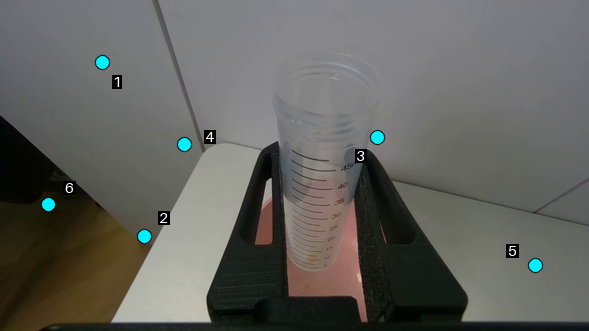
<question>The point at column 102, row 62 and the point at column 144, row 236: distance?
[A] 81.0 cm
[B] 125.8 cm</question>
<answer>A</answer>
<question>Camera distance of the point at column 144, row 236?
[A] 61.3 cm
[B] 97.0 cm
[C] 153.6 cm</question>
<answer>B</answer>
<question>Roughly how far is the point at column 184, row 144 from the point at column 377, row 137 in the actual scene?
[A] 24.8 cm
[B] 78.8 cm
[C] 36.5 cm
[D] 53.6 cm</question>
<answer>A</answer>
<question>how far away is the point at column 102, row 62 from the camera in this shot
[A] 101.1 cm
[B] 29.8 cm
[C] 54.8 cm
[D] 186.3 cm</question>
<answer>B</answer>
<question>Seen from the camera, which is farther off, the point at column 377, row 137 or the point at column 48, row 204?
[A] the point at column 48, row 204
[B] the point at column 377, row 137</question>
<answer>A</answer>
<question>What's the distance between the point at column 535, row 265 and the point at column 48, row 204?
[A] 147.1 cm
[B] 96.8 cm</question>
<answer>A</answer>
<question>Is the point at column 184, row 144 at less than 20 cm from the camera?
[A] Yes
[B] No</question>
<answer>B</answer>
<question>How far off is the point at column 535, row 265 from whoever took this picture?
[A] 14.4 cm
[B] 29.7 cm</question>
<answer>B</answer>
